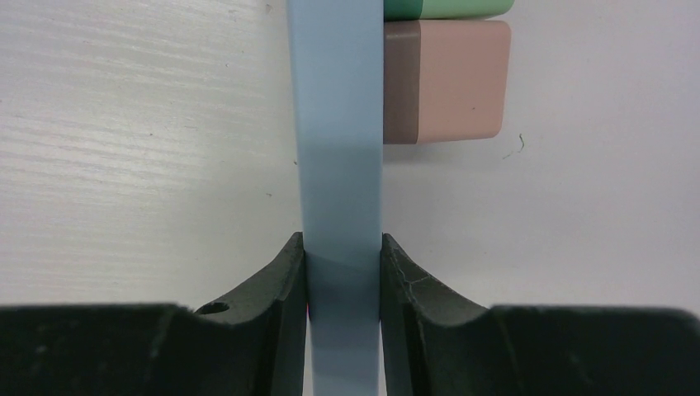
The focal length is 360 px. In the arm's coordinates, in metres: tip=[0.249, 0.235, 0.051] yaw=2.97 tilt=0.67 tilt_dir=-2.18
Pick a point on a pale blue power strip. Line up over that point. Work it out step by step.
Pale blue power strip: pixel (336, 26)
Where the gripper would land: (344, 239)
Gap right in the image ≈ -0.012 m
Gap up in the image ≈ 0.075 m
Image right, in the arm's axes = (cos(yaw), sin(yaw)) = (cos(2.97), sin(2.97)) = (-0.985, 0.171)
Image up, in the arm's axes = (-sin(yaw), cos(yaw)) = (-0.171, -0.985)
Move = gap right × image right + gap up × image up = -0.012 × (-0.985, 0.171) + 0.075 × (-0.171, -0.985) = (-0.001, -0.076) m
New position = tip + move = (0.249, 0.235) + (-0.001, -0.076) = (0.248, 0.159) m
Length of the move = √((-0.001)² + (-0.076)²) = 0.076 m
Lined up before the move (within 0.02 m)? 0.076 ≥ 0.02, so no
